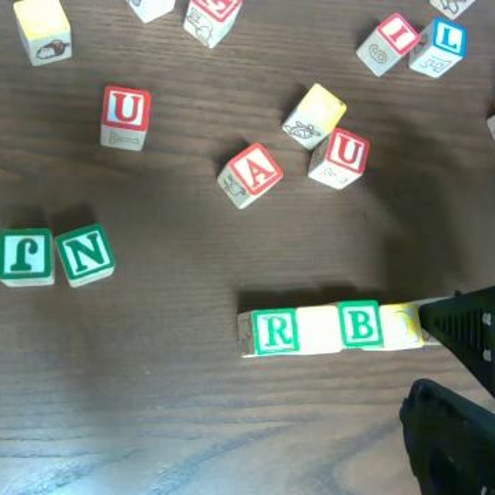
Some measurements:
In the camera image, which way should you move to go from the green cube near [25, 260] toward the yellow block near [322, 105], right or left?
Options: right | left
=> right
If this photo were rotated 90 degrees counterclockwise, would the yellow block near [322, 105] be below or above the green cube near [25, 260]?
Options: above | below
=> above
